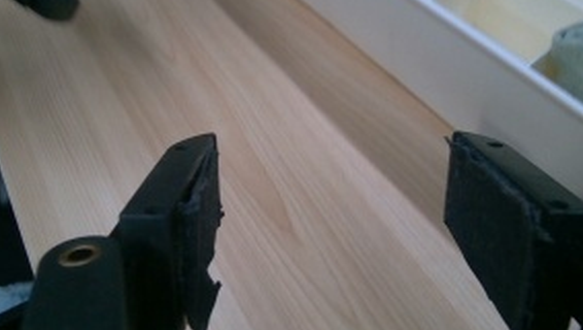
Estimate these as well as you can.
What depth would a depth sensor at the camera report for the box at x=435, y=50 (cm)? 18.8 cm.
